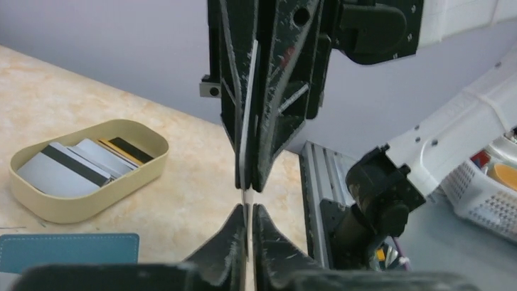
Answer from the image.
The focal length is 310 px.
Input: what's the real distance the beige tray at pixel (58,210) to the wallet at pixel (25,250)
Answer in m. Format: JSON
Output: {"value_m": 0.072}
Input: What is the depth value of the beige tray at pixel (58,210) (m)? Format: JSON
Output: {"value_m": 0.305}
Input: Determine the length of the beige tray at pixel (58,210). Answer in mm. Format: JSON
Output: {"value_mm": 190}
